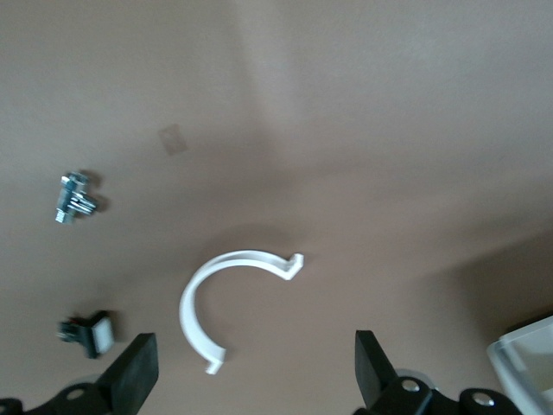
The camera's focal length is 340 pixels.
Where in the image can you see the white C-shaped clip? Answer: 189,310
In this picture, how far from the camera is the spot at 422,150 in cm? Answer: 35.5 cm
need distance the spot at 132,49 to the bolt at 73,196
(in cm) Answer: 16.9 cm
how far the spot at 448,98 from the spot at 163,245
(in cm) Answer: 35.0 cm
